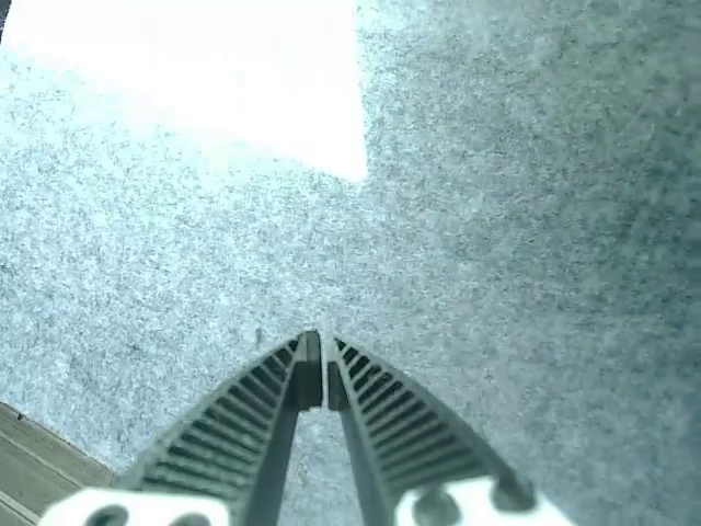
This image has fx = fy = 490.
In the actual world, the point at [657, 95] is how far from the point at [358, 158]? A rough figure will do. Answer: 136mm
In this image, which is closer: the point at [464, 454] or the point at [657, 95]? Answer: the point at [464, 454]
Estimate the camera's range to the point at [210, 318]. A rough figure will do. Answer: 280mm
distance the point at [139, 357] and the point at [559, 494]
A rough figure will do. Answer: 237mm
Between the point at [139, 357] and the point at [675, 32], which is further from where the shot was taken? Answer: the point at [139, 357]
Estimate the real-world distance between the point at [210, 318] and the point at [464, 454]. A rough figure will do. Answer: 218mm
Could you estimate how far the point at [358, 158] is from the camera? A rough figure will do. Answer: 254mm
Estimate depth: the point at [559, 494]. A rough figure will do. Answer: 233mm
